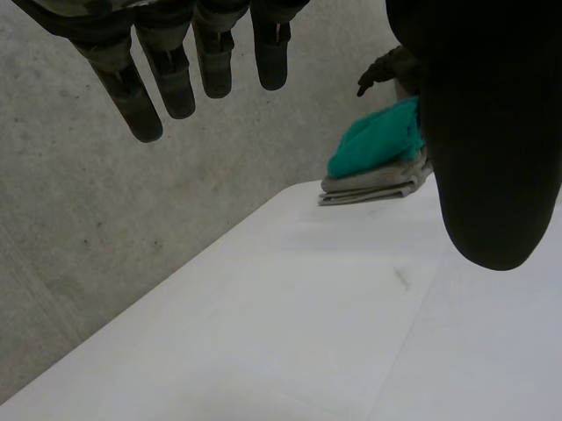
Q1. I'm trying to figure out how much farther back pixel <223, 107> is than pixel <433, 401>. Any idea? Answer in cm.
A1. Just about 62.3 centimeters.

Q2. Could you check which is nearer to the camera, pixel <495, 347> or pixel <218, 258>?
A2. Pixel <495, 347> is in front.

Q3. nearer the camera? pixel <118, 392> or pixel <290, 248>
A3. Pixel <118, 392> is nearer the lens.

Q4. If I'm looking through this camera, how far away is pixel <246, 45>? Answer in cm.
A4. About 95.1 centimeters from the camera.

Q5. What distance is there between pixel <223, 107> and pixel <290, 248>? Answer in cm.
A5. Just about 46.0 centimeters.

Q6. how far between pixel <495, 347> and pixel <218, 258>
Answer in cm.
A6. About 53.2 centimeters, straight-line.

